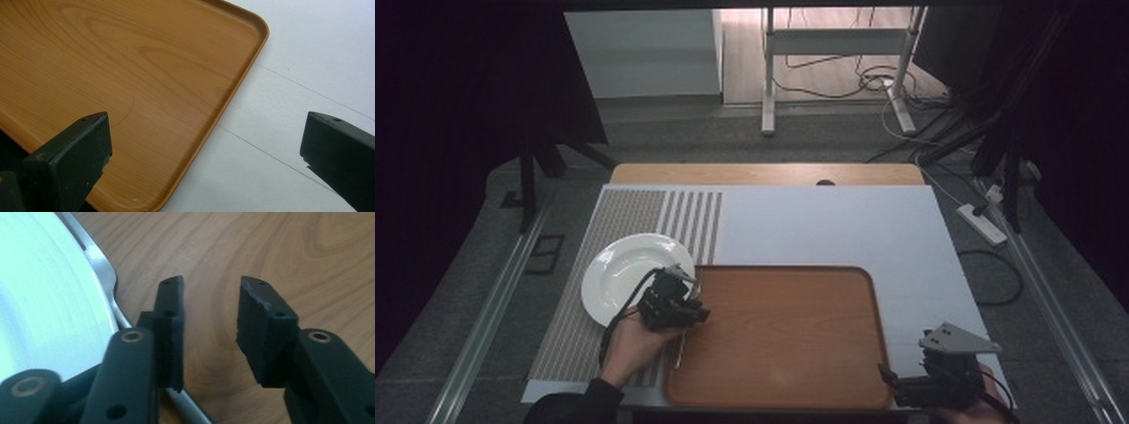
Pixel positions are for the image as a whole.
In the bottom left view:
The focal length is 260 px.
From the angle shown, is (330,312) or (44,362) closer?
(44,362)

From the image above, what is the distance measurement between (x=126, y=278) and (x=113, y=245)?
0.02 meters

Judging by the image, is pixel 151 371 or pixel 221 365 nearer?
pixel 151 371

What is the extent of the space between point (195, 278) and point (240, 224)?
1.55 inches

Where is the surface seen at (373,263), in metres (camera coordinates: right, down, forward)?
(0.106, -0.031, 0.144)

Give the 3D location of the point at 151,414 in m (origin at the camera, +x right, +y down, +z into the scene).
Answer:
(-0.007, 0.020, 0.053)

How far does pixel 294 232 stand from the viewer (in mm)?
139

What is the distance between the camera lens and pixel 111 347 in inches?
2.86

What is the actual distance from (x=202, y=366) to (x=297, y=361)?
51mm

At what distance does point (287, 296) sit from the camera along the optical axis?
131 millimetres

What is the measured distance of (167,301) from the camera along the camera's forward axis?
0.286ft

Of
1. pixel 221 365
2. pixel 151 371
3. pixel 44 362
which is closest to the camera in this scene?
pixel 151 371

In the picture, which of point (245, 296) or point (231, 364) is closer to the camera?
point (245, 296)

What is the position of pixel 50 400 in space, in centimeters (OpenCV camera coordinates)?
(-3.1, 1.9, 5.8)

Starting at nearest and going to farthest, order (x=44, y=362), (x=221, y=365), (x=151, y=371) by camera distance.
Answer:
(x=151, y=371), (x=44, y=362), (x=221, y=365)

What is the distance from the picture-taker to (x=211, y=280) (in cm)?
12.6

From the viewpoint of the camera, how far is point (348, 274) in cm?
13.9

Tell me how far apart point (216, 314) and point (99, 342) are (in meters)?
0.06

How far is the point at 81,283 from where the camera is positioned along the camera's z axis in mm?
88

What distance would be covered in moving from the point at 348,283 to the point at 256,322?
86mm

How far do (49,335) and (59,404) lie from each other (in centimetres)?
3.3

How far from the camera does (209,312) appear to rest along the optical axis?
123mm

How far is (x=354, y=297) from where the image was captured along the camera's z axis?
137 millimetres
